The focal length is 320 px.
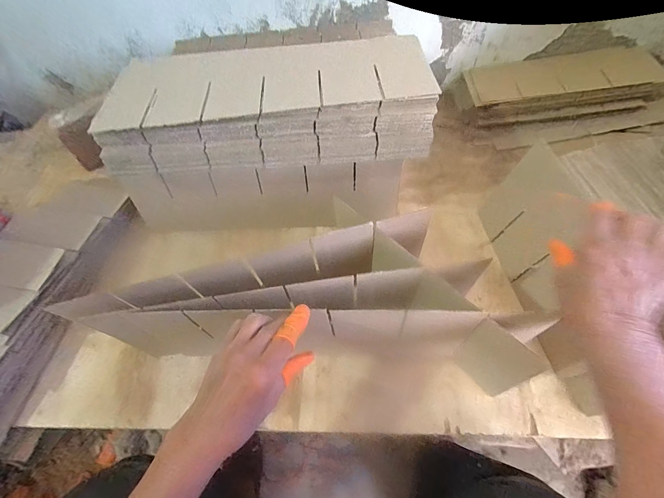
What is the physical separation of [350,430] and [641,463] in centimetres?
31.8

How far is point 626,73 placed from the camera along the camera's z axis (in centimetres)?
65.8

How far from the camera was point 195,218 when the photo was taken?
2.093ft

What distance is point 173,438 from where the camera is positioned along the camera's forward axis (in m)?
0.286

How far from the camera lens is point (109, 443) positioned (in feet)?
1.768

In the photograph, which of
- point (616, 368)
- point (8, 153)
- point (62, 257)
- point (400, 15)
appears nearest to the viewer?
point (616, 368)

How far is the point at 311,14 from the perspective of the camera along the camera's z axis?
669 millimetres

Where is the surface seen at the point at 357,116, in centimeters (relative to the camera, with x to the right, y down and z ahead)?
(3.5, -18.5, 44.5)

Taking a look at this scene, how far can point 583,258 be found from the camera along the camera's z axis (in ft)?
0.977

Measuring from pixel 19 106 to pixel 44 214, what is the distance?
1.797 ft

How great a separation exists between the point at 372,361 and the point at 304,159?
0.327 m

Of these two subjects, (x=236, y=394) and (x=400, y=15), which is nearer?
(x=236, y=394)

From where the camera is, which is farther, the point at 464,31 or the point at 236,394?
the point at 464,31

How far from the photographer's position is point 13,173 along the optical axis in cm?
73.3

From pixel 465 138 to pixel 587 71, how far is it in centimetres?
27.1

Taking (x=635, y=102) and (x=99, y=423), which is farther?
(x=635, y=102)

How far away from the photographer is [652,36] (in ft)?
2.261

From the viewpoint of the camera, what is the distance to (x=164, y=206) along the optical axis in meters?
0.618

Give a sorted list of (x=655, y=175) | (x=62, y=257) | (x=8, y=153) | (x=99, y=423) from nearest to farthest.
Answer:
(x=655, y=175) < (x=99, y=423) < (x=62, y=257) < (x=8, y=153)

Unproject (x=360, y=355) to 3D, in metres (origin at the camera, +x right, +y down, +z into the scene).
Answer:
(0.044, 0.167, 0.498)

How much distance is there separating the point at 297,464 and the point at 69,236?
72.2 centimetres

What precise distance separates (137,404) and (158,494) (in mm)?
277

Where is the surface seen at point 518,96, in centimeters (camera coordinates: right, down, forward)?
(40.5, -33.2, 69.5)
